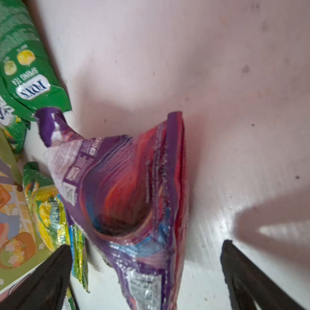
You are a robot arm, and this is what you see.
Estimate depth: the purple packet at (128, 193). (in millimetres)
89
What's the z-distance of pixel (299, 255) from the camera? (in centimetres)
8.8
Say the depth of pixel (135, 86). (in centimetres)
11.6
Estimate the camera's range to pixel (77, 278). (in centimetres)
21.8
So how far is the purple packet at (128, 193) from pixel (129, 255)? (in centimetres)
3.0
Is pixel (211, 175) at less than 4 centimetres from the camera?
No
